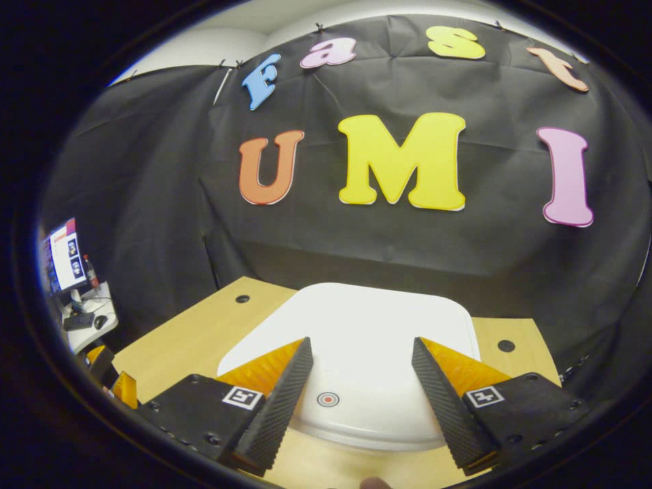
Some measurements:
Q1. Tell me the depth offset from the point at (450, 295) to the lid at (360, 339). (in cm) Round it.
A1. -34

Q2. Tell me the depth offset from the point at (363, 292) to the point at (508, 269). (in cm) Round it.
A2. 16

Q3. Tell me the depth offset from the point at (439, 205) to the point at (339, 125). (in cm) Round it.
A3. 8

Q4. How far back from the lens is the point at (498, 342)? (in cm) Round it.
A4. 38

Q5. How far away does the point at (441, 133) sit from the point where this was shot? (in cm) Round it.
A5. 41

